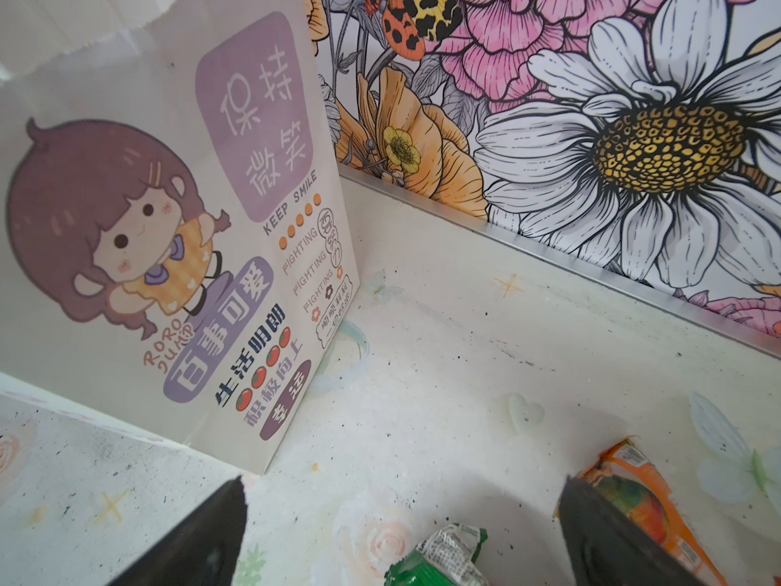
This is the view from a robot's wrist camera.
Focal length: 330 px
- Gripper-to-green packet @ (440, 562) alignment offset, please.
- 2.4 cm right; 13.4 cm down
- How far must I translate sideways so my jaws align with the orange packet @ (622, 474)?
- 15.0 cm right
